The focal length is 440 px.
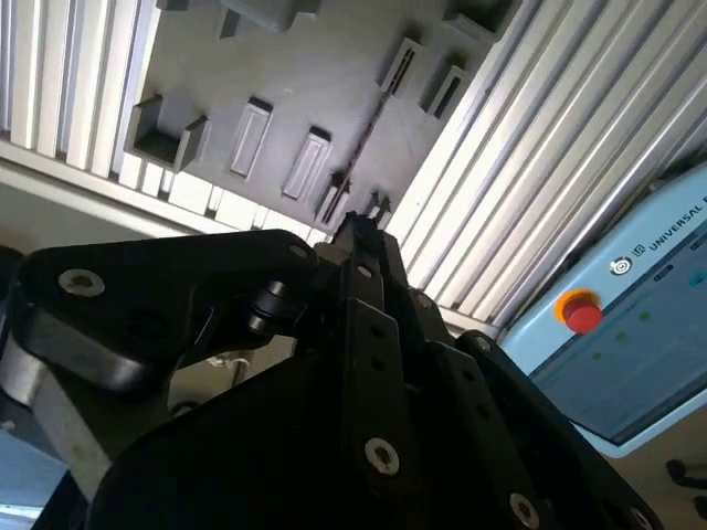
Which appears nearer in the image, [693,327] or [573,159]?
[573,159]

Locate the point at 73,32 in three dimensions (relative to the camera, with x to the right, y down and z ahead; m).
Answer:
(-0.190, -0.158, 0.294)

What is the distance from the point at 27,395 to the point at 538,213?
37.1 cm

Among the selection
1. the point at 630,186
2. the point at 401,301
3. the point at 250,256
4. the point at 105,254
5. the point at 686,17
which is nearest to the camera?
the point at 105,254

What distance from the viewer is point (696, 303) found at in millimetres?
382

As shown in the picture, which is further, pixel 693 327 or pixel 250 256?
pixel 693 327

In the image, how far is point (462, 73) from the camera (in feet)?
0.937

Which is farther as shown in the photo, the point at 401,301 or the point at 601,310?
the point at 601,310

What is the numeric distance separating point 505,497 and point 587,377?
1.386ft

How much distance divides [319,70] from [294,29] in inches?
1.18

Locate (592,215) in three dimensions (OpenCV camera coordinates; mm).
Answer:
(205, -41, 369)

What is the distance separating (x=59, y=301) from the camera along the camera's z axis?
0.213ft

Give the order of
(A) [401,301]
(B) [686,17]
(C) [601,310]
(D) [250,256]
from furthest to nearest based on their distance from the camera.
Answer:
(C) [601,310] → (B) [686,17] → (A) [401,301] → (D) [250,256]

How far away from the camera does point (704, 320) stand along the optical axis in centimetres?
39.1

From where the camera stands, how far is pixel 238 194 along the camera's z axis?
348mm

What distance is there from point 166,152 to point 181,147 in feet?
0.071

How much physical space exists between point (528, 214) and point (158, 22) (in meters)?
0.314

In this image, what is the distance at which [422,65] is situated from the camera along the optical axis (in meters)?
0.302

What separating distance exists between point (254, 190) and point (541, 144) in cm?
22.8

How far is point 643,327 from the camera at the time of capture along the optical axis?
1.294ft

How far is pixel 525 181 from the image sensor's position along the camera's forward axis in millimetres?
354

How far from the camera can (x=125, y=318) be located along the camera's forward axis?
0.069m

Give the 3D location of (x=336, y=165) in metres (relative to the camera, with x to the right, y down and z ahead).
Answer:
(-0.012, -0.076, 0.336)
